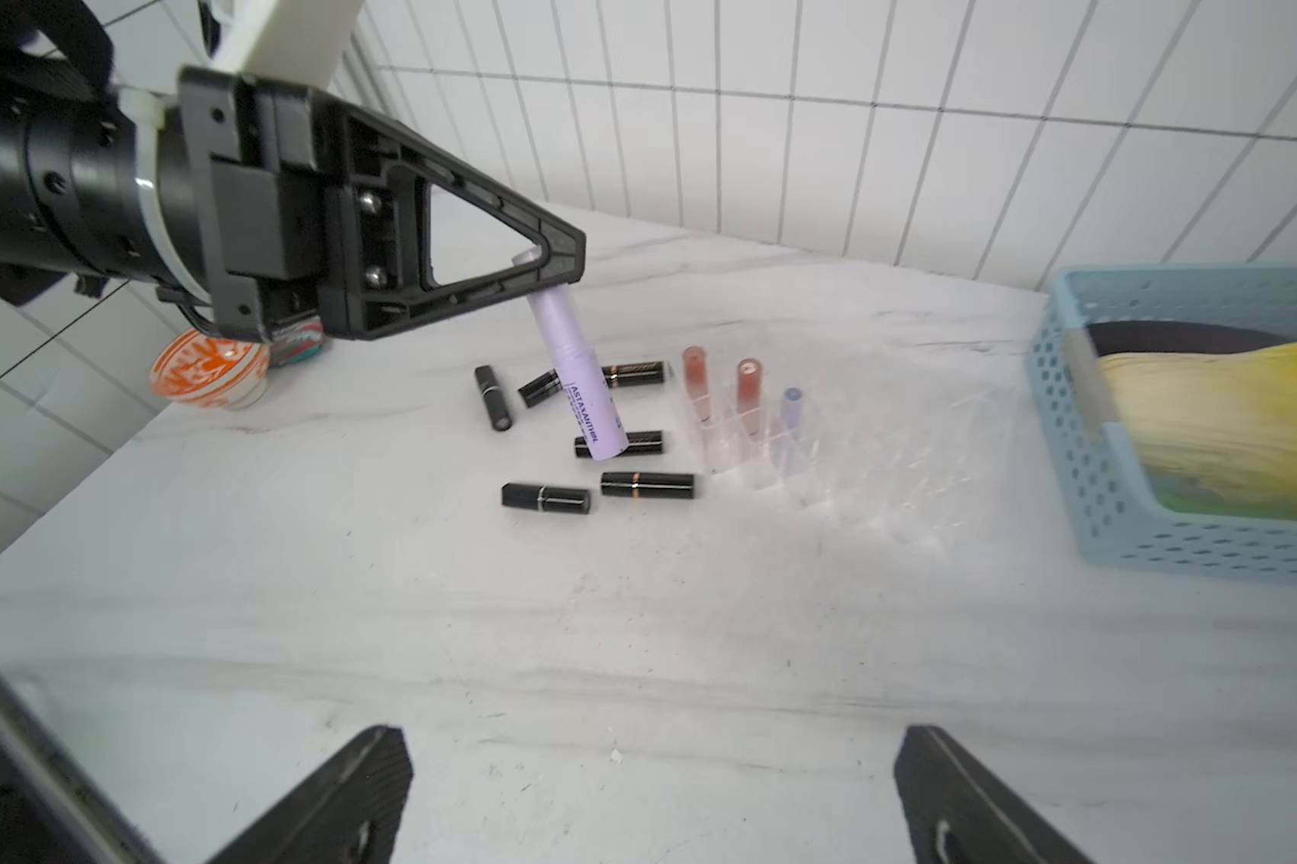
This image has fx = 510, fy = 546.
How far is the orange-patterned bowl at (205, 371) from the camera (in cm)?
52.4
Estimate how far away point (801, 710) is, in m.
0.340
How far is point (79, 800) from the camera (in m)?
0.369
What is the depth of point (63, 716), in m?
0.407
